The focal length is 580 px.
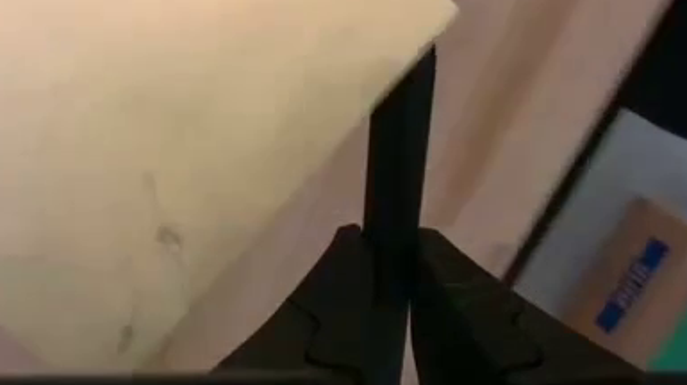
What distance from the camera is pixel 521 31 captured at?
7.62 inches

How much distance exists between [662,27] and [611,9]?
5.3 centimetres

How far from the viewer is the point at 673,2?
0.248 meters

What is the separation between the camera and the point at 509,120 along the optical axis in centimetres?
21.7

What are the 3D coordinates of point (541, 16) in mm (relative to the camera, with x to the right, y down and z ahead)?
(68, -61, 196)

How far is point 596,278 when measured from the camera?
2.653 m

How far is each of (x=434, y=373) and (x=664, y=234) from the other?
2809 millimetres

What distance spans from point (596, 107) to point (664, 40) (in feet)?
0.161

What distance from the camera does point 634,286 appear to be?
8.386 feet

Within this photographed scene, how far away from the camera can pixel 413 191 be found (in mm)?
99

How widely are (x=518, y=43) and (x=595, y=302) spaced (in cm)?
272.4

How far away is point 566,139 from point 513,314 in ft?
0.651

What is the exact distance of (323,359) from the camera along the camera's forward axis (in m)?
0.062

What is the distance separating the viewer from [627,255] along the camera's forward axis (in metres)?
2.595

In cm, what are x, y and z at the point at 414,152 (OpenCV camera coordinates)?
(1.2, -0.7, 9.9)

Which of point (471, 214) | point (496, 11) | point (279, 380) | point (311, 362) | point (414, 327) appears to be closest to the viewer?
point (279, 380)

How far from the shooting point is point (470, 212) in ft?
0.765

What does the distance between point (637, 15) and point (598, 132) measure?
0.186ft

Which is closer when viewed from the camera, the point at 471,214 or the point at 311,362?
the point at 311,362

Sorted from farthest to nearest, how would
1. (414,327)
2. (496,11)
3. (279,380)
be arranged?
(496,11) > (414,327) > (279,380)

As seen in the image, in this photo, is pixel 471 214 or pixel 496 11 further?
pixel 471 214

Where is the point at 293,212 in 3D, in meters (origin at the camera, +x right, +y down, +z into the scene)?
(-0.015, 0.006, 0.171)
